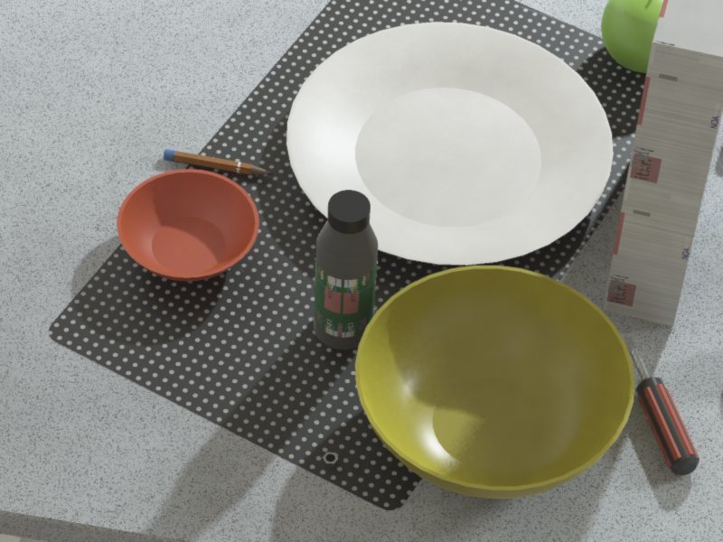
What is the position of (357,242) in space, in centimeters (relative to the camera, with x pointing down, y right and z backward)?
(-2.0, -0.3, -170.8)

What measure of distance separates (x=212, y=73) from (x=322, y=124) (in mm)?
111

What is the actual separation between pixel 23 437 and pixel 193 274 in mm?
188

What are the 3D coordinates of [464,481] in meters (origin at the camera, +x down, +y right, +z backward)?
(0.148, 0.073, -1.708)

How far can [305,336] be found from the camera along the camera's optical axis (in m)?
1.798

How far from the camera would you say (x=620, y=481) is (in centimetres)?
172.7

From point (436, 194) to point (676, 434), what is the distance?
0.288m

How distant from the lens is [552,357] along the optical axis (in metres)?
1.771

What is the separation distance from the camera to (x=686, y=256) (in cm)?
175.2

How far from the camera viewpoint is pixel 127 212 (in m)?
1.834

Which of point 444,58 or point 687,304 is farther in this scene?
point 444,58

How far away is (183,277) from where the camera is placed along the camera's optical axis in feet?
5.872

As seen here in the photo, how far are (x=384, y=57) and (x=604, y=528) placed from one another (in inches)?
18.21

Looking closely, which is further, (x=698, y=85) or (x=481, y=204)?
(x=481, y=204)

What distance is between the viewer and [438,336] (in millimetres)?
1774

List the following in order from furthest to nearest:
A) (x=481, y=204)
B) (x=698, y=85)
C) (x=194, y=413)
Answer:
1. (x=481, y=204)
2. (x=194, y=413)
3. (x=698, y=85)

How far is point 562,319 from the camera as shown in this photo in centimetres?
176.5

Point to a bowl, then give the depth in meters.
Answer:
[187, 224], 1.857 meters

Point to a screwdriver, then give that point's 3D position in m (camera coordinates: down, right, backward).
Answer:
(664,419), at (0.106, 0.217, -1.737)
